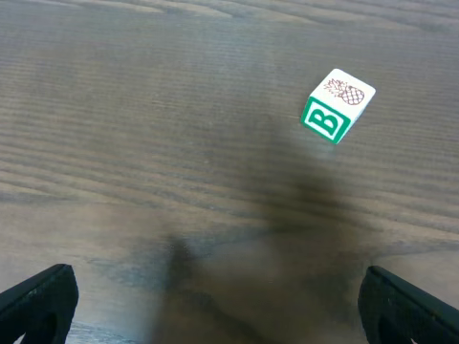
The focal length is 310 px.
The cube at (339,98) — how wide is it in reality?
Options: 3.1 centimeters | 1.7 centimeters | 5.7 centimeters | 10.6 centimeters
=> 3.1 centimeters
